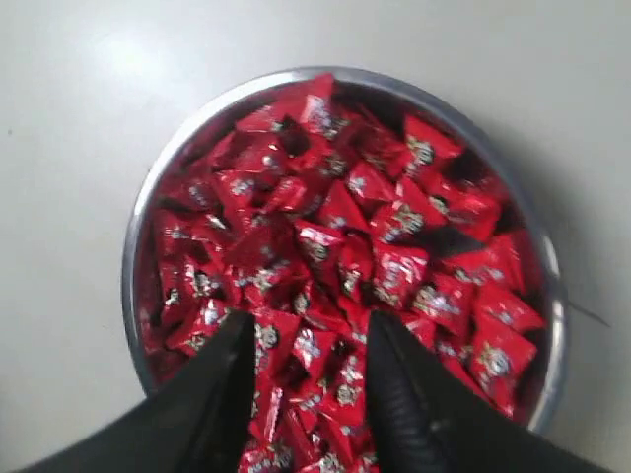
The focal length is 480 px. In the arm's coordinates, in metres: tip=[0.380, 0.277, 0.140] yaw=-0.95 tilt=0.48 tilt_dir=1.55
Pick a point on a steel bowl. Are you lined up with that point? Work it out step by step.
Steel bowl: at (388, 96)
Going straight down, the gripper lands at: (412, 261)
Error right in the picture ≈ -0.011 m
Error up in the picture ≈ 0.081 m
Picture right, in the arm's axes = (cos(yaw), sin(yaw)) = (cos(-0.95), sin(-0.95)) = (0.582, -0.813)
Picture up, in the arm's axes = (-sin(yaw), cos(yaw)) = (0.813, 0.582)
Move = error right * picture right + error up * picture up = -0.011 * (0.582, -0.813) + 0.081 * (0.813, 0.582) = (0.059, 0.056) m
Goal = tip + move = (0.380, 0.277) + (0.059, 0.056) = (0.439, 0.333) m
Length of the move = sqrt(0.059^2 + 0.056^2) = 0.081 m
Lined up (within 0.02 m)? 0.081 >= 0.02, so no
